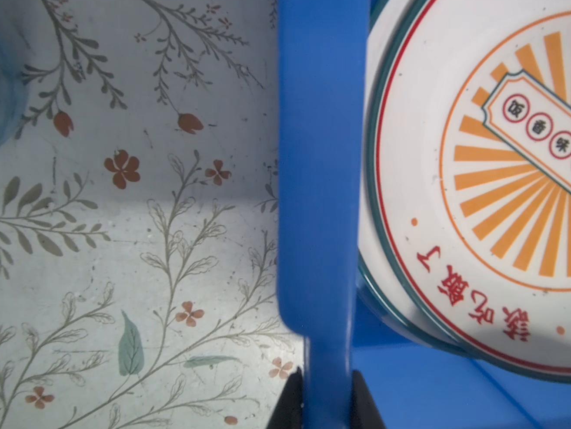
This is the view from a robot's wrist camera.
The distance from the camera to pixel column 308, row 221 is 6.9 cm.
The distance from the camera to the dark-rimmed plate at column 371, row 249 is 13.3 cm.
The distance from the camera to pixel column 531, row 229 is 13.2 cm.
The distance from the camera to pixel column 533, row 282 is 13.4 cm.
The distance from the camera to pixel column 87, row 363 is 17.5 cm.
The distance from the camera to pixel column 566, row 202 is 12.8 cm.
